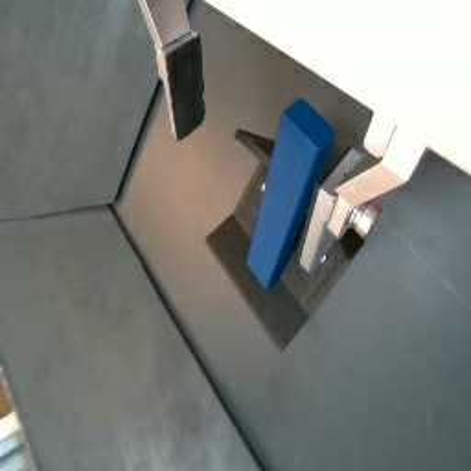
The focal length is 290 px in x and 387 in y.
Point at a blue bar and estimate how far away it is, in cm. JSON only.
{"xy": [304, 140], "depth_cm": 17.7}
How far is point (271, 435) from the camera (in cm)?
33.4
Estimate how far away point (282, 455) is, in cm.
32.8
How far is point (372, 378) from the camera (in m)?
0.269
